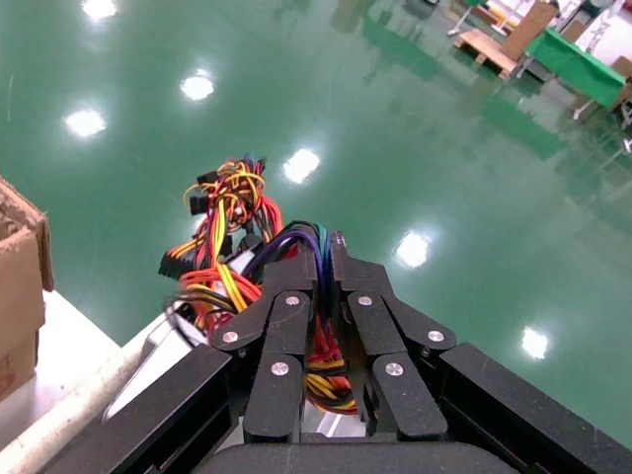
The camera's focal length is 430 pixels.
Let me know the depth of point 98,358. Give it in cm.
53.8 cm.
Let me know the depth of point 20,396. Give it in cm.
47.1 cm.
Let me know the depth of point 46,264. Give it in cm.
37.7 cm.
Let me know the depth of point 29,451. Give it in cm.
28.5 cm.
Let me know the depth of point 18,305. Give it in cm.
37.0 cm.
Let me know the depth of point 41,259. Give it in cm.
36.9 cm.
